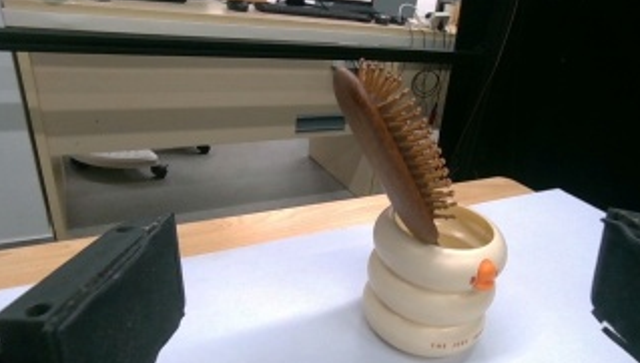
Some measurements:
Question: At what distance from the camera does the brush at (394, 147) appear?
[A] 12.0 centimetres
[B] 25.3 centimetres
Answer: B

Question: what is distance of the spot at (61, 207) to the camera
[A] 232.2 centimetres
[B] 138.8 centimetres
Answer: B

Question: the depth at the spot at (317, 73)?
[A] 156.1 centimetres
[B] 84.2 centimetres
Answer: A

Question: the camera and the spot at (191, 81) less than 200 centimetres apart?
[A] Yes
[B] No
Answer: A

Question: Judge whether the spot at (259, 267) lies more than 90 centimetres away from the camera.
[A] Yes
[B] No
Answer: B

